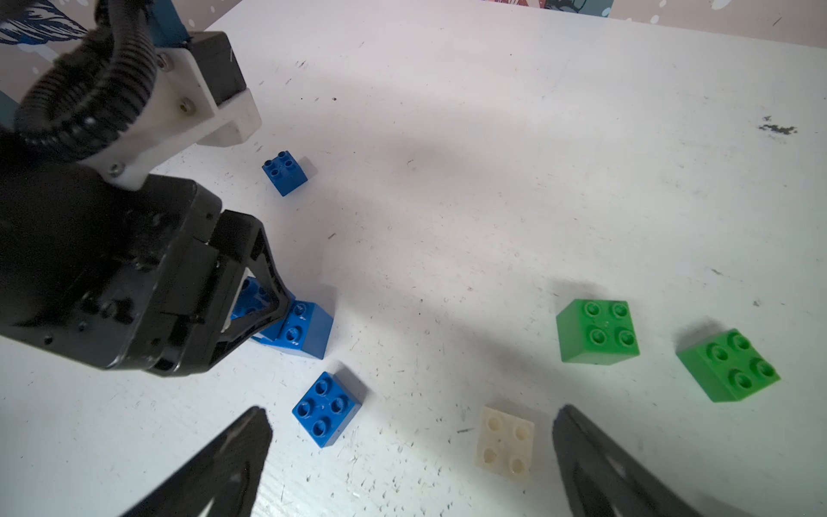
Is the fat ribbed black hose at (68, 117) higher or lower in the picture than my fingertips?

In the picture, the fat ribbed black hose at (68, 117) appears higher than the fingertips.

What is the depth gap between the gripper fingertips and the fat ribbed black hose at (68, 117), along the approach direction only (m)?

The fat ribbed black hose at (68, 117): 0.024 metres.

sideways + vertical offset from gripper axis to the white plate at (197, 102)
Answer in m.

The alignment correction needed for the white plate at (197, 102) in the tool frame is 0.105 metres to the left and 0.087 metres up.

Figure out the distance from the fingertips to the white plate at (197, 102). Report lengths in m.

That's about 0.165 metres.

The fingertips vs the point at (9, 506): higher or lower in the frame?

The fingertips are higher in the frame.

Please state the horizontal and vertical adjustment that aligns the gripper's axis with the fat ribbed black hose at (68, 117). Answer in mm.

It's 96 millimetres to the left and 84 millimetres up.

